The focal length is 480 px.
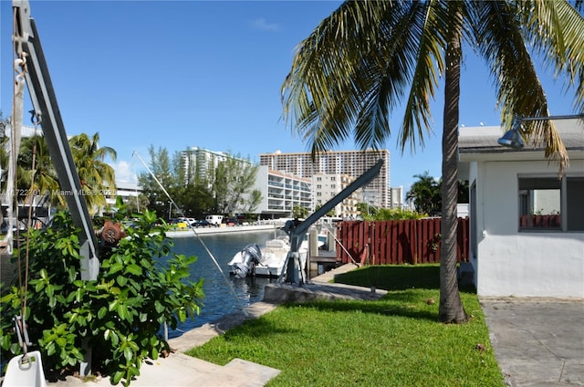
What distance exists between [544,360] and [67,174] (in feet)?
19.1

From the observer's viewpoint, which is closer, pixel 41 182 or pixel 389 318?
pixel 389 318

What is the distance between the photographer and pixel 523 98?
25.1 ft

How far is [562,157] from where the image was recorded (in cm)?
793

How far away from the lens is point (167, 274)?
539 cm

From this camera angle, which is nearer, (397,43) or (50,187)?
(397,43)

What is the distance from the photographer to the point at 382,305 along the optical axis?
905 centimetres

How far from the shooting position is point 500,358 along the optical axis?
5.96m

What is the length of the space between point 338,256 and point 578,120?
481 inches

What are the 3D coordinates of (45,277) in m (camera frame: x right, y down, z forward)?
(-2.46, 0.84, 4.81)

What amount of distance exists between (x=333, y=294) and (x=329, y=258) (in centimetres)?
1083

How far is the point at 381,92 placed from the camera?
28.2 feet

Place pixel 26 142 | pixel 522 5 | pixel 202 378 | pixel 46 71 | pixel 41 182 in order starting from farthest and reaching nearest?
1. pixel 41 182
2. pixel 26 142
3. pixel 522 5
4. pixel 202 378
5. pixel 46 71

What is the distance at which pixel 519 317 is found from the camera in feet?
26.5

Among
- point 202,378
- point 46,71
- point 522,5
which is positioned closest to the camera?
point 46,71

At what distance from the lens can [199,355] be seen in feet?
20.6

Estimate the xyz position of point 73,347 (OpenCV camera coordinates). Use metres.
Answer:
(-2.12, 1.49, 4.67)

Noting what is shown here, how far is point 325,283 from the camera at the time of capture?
1281 centimetres

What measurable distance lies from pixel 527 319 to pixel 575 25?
4.57 metres

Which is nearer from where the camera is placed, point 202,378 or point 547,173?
point 202,378

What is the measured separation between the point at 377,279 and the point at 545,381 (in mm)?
8963

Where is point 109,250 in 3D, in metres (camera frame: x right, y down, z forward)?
(-2.04, 0.64, 5.38)

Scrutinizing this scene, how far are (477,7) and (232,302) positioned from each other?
10495 millimetres
